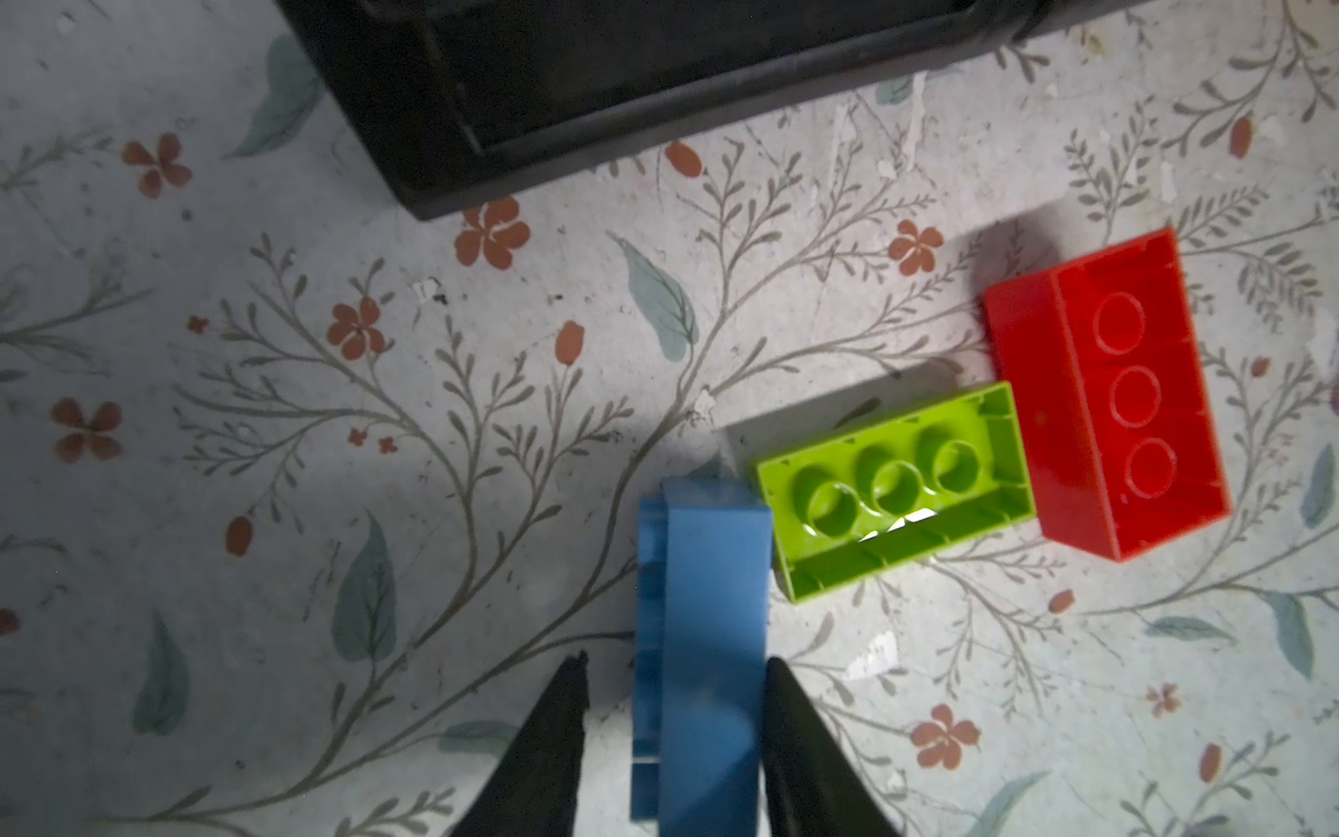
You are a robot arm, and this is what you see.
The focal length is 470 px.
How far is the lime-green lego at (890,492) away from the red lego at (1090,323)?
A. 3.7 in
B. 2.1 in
B

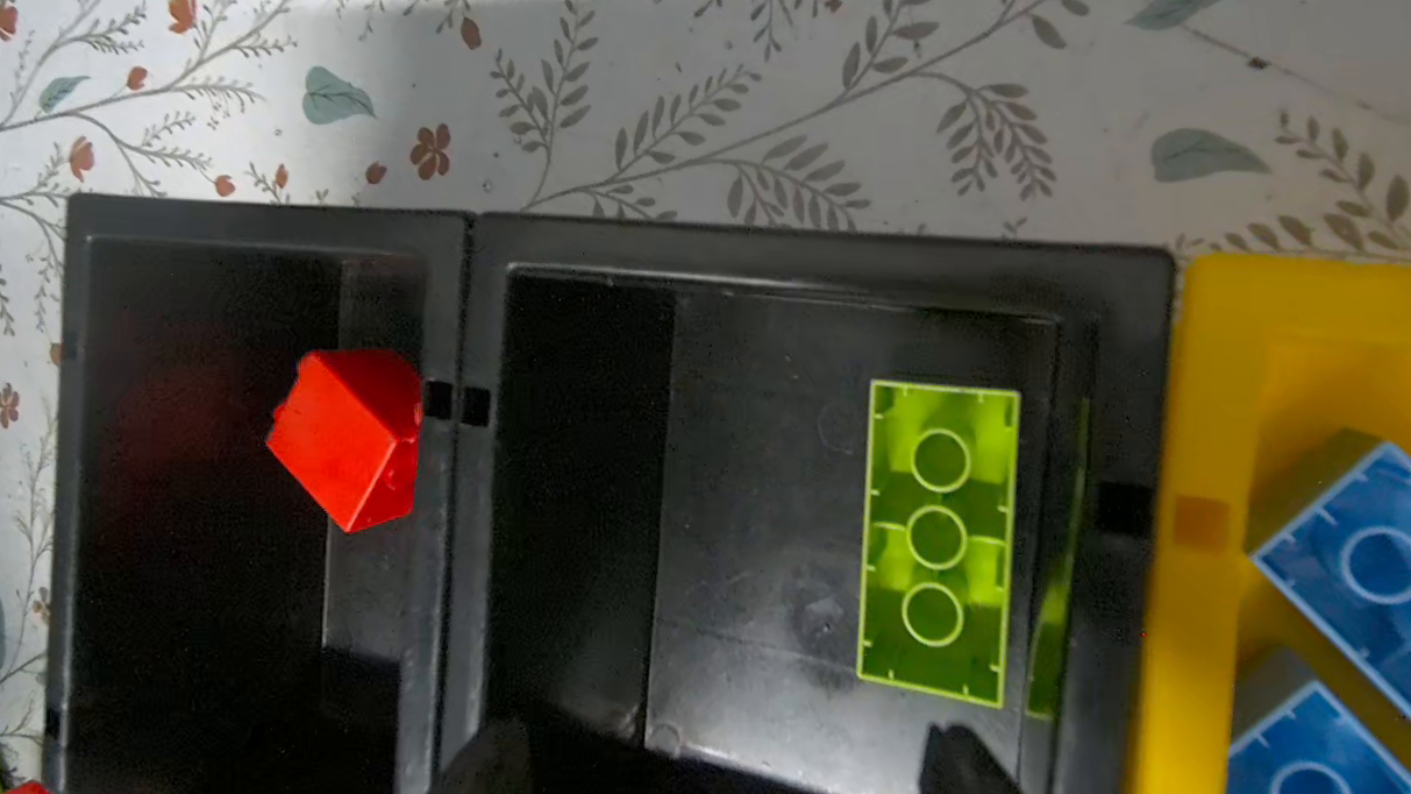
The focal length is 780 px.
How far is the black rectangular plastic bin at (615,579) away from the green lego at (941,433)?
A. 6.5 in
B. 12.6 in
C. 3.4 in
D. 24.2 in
C

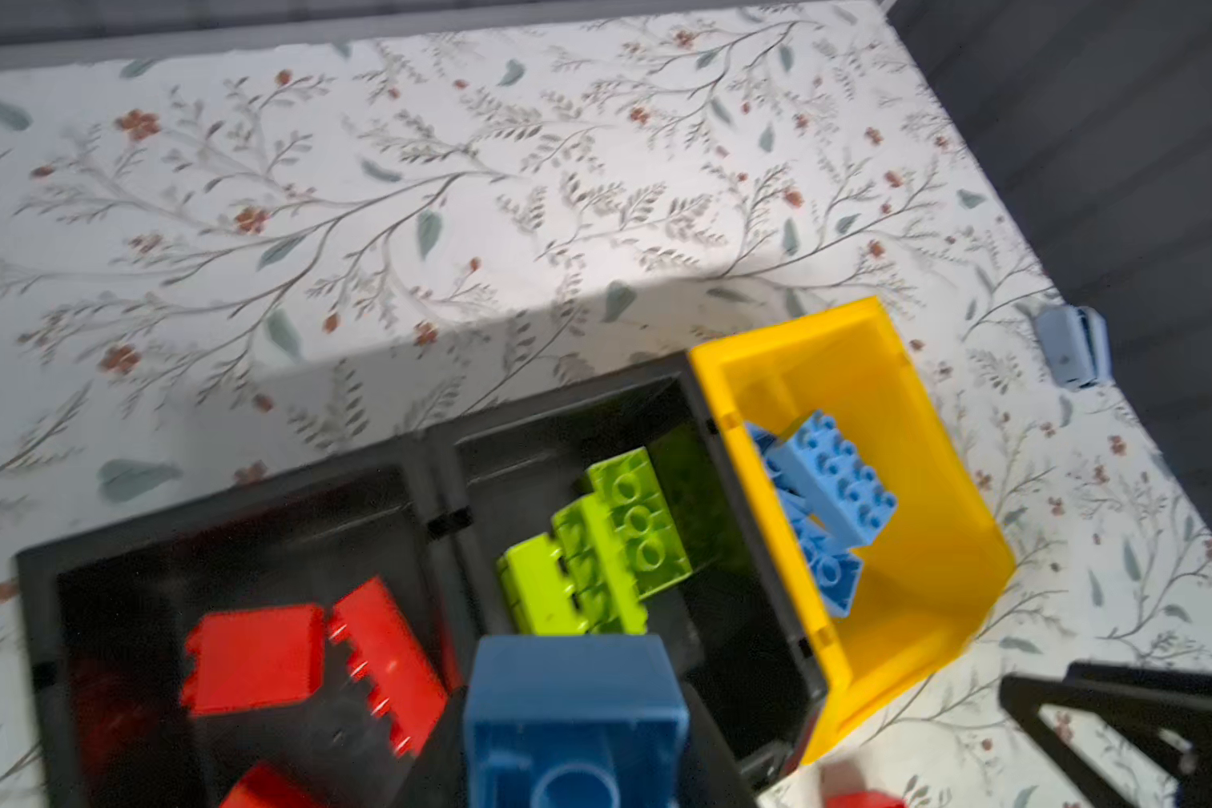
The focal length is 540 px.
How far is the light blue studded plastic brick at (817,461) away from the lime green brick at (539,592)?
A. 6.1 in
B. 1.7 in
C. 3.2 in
A

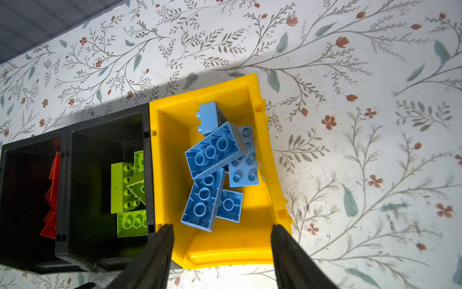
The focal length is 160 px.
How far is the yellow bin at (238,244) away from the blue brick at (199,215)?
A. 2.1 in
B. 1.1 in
A

